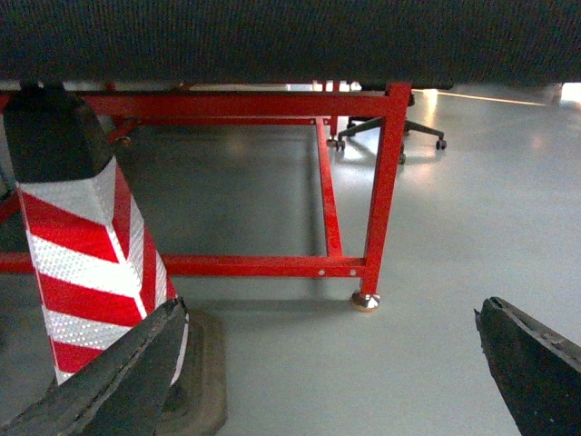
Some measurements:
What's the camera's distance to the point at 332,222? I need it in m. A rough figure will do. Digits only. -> 1.11
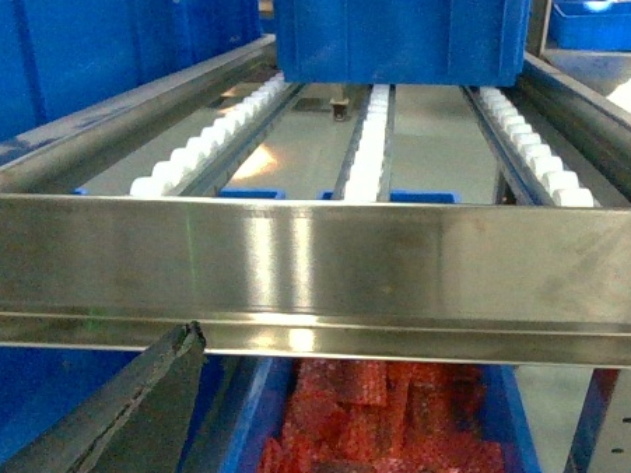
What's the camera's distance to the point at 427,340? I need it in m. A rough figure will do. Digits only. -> 0.32
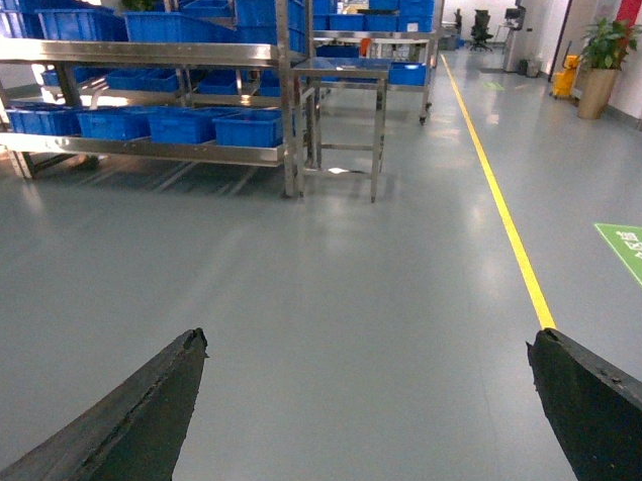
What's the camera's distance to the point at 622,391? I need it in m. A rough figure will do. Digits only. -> 0.07
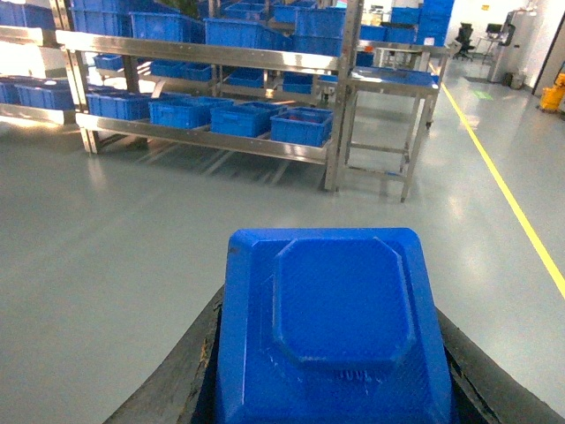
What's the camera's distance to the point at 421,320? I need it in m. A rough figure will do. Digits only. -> 0.07
